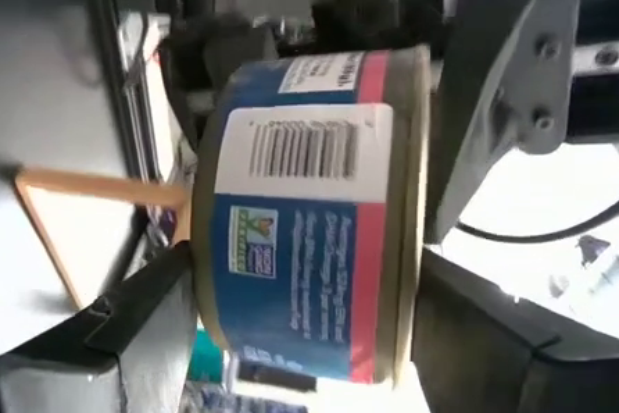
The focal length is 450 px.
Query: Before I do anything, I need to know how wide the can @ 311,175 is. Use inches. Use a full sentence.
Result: Edge to edge, the can @ 311,175 spans 1.8 in.
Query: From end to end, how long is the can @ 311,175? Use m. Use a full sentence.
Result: The longest visible dimension of the can @ 311,175 is 0.071 m.
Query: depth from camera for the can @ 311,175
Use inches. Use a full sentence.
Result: In camera coordinates, the can @ 311,175 has a depth of 3.5 in.
